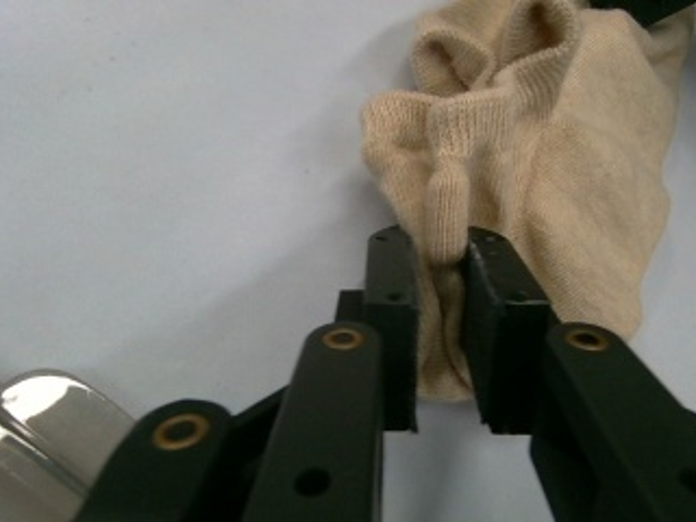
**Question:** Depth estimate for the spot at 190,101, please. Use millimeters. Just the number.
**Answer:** 113

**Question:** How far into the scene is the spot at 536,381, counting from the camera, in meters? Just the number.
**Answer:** 0.073

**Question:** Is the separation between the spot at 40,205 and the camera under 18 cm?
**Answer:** Yes.

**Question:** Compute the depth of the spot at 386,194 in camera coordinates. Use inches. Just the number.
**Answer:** 3.7

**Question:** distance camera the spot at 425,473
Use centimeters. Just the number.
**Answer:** 9.7

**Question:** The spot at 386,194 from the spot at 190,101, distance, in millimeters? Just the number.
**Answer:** 54

